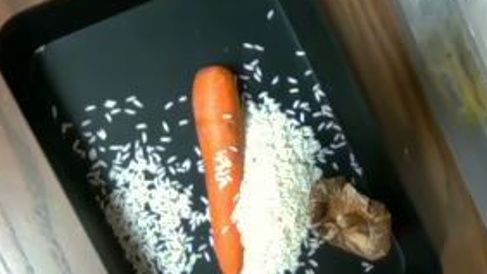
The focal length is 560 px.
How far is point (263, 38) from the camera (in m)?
0.388
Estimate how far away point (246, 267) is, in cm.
37.1
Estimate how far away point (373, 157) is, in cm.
38.9
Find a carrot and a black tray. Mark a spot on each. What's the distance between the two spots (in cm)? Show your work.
Carrot: at (220, 116), depth ~ 35.3 cm
Black tray: at (116, 42), depth ~ 36.4 cm
Difference across the image ~ 8.5 cm
Depth difference = 36.4 - 35.3 = 1.1 cm
Total distance = sqrt(difference across the image**2 + depth difference**2) = sqrt(8.5**2 + 1.1**2) = 8.6 cm
